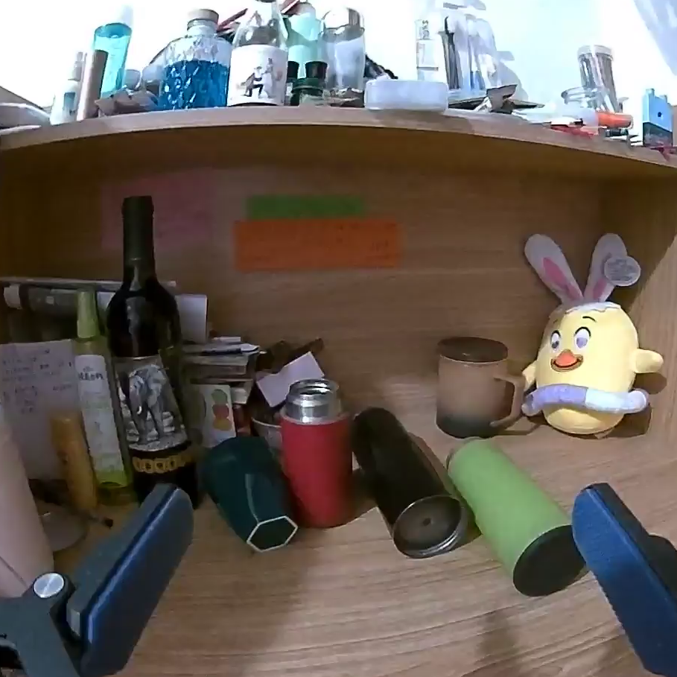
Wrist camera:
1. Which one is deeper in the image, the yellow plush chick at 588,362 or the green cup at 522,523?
yellow plush chick
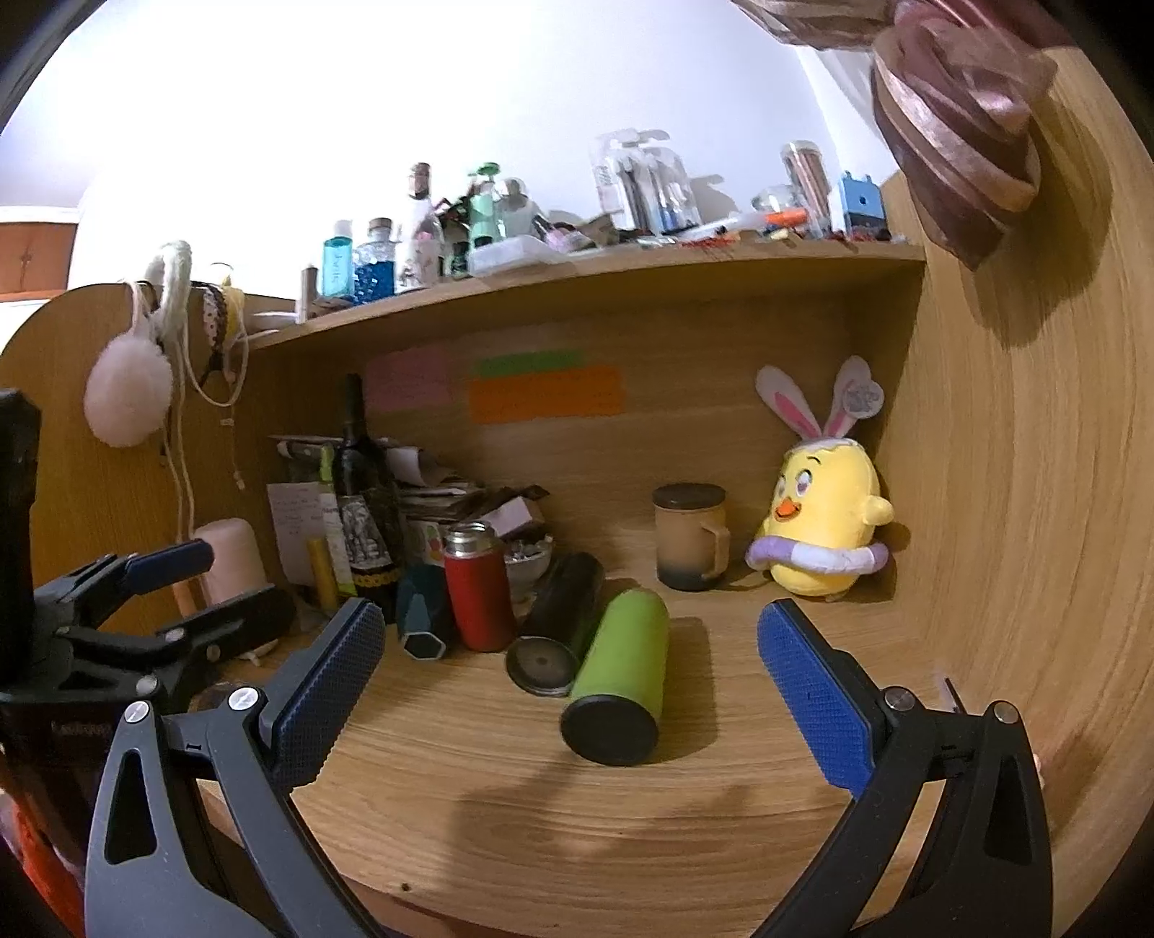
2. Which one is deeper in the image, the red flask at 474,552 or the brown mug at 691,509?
brown mug
